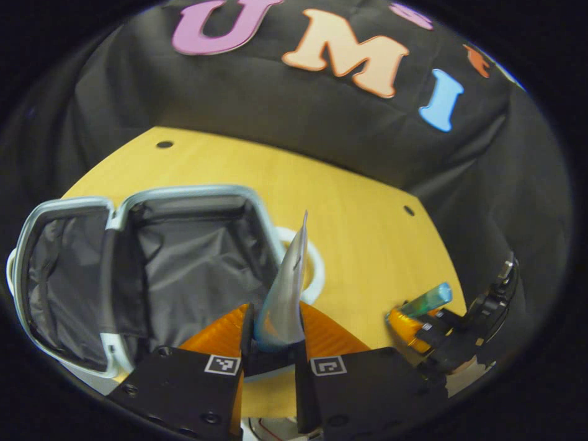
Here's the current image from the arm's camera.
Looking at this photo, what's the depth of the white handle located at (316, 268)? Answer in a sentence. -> From the viewpoint of this photo, the white handle located at (316, 268) is 29.0 centimeters away.
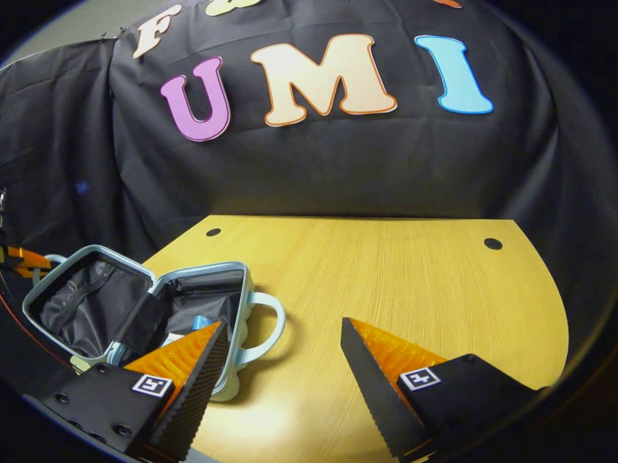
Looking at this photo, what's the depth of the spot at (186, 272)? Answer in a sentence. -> From the viewpoint of this photo, the spot at (186, 272) is 44.9 centimeters away.
